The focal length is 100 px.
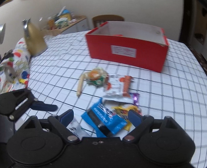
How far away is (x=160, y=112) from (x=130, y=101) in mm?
87

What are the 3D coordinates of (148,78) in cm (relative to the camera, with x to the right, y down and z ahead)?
(14.7, -2.9, 27.5)

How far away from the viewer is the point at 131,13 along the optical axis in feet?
2.834

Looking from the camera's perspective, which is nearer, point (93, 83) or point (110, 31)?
point (93, 83)

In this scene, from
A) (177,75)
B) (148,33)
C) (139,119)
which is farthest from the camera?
(148,33)

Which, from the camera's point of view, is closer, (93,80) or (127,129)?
(127,129)

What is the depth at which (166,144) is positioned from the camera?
43mm

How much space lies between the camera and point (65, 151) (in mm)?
44

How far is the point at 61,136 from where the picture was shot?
5.6cm

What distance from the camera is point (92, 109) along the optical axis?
8.29 inches

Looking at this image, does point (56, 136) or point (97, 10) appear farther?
point (97, 10)

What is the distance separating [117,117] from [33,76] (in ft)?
1.398

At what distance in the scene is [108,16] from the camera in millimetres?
942

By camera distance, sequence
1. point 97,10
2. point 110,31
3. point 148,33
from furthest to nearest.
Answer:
point 97,10, point 110,31, point 148,33

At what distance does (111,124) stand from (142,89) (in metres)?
0.138

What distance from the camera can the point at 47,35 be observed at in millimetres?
683

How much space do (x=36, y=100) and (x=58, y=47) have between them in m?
0.505

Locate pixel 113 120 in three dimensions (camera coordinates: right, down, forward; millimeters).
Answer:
(25, 65, 186)

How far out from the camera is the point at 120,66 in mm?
328

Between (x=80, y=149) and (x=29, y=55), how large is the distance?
2.205ft

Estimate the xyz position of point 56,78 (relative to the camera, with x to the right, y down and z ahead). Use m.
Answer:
(-0.172, -0.036, 0.336)

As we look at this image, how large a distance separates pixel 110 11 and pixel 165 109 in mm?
1238

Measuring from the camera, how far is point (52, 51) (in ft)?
1.651
